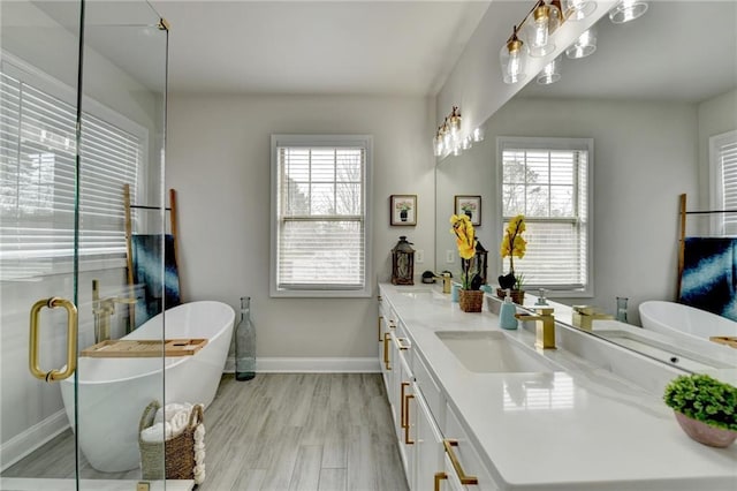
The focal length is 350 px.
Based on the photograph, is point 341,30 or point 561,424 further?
point 341,30

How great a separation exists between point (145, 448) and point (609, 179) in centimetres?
227

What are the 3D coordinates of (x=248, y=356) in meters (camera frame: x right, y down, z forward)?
(-1.16, 1.07, 3.36)

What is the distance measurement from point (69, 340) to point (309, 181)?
247cm

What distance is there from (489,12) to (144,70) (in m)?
1.99

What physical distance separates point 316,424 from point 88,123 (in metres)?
2.19

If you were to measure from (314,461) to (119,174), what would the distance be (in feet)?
6.04

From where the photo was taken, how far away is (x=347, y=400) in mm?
2844

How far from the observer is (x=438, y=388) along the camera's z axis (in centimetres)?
108

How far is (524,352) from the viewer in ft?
4.51

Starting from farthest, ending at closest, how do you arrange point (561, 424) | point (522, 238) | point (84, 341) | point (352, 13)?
point (352, 13)
point (522, 238)
point (84, 341)
point (561, 424)

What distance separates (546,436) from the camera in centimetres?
72

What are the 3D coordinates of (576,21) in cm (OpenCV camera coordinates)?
(80, -86, 134)

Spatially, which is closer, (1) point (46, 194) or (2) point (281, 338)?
(1) point (46, 194)

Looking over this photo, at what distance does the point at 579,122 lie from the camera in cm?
129

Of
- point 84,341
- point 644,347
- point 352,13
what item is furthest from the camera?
point 352,13

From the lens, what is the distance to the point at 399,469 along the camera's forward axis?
198 cm

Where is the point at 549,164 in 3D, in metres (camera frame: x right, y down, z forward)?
(0.77, -0.35, 1.48)

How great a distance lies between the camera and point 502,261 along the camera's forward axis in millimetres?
1892

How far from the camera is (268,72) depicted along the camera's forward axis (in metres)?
3.03

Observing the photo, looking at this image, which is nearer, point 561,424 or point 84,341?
point 561,424

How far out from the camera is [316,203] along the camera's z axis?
136 inches

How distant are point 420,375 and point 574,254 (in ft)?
2.54
